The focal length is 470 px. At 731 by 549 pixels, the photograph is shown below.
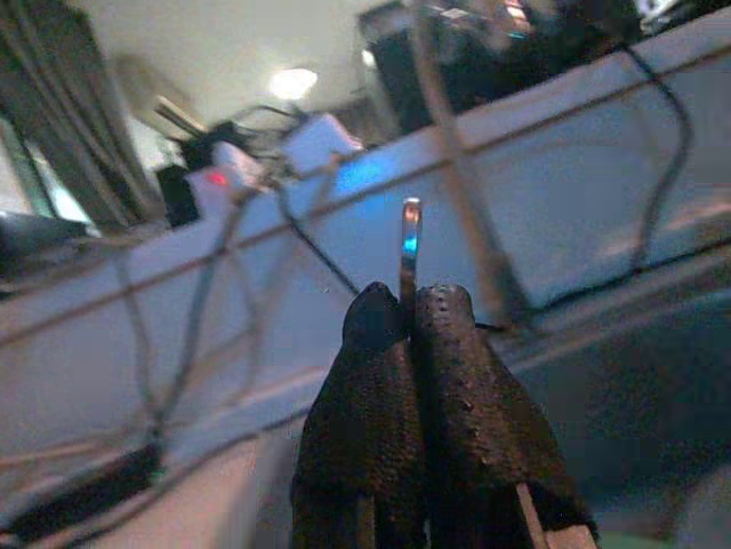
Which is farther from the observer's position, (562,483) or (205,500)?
(205,500)

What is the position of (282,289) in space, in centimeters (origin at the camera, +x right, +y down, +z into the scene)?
(-8.6, 1.0, 47.1)

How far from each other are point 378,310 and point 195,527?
1.144 ft

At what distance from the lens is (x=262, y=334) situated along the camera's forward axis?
1.579 ft

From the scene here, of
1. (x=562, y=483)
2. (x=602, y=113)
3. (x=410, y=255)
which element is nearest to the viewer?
(x=562, y=483)

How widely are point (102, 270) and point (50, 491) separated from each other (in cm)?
22.8

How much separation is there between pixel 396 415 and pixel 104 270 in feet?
1.586

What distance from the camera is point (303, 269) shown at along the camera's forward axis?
467 mm

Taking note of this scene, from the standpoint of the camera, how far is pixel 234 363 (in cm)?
48.6

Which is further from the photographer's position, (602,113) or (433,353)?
(602,113)

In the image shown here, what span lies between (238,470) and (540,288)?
0.349 m

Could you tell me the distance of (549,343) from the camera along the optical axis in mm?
422

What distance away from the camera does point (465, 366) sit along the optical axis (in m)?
0.069

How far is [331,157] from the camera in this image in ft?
1.495

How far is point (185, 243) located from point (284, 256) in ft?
0.330

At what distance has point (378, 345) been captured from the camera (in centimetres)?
7.4

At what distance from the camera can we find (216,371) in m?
0.486

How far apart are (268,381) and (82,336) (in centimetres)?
19.6

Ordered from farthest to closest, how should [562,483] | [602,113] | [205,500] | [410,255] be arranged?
1. [602,113]
2. [205,500]
3. [410,255]
4. [562,483]

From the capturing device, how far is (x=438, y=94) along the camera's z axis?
0.404m

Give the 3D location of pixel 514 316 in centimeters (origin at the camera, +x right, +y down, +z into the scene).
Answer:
(14.1, 3.4, 44.3)

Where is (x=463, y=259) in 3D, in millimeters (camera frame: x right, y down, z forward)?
(98, -22, 471)

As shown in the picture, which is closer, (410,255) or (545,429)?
(545,429)
